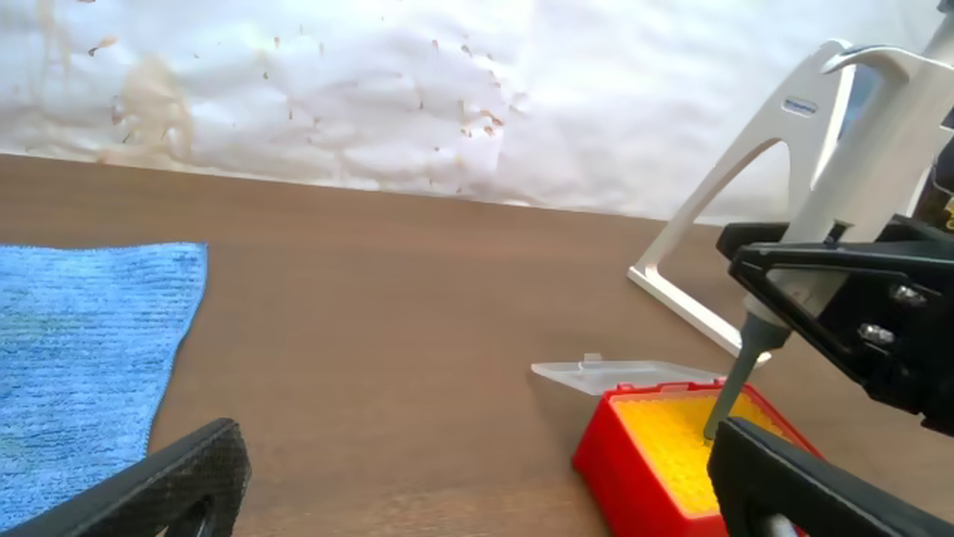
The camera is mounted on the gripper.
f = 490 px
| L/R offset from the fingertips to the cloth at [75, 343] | 25.1 centimetres to the left. |
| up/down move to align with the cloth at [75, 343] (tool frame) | 9.7 centimetres down. |
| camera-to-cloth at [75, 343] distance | 29.4 centimetres. |
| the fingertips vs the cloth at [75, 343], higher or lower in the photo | Lower. |
